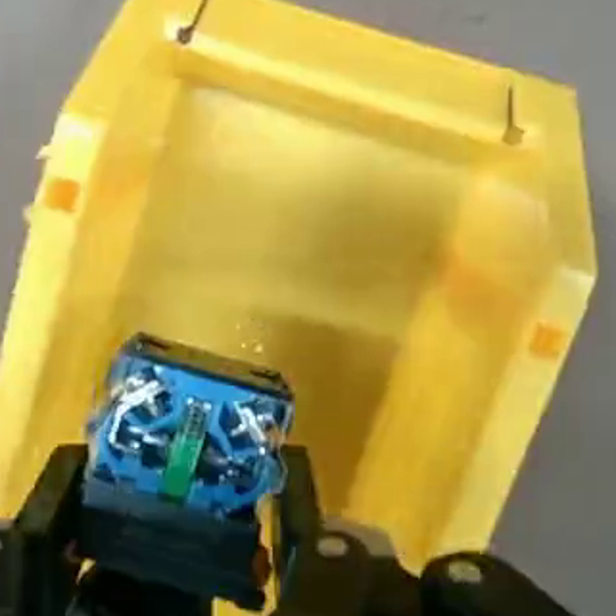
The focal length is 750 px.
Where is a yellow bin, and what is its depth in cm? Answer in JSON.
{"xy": [340, 204], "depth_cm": 21.4}
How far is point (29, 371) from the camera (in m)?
0.166
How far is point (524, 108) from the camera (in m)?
0.179
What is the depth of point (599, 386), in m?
0.224
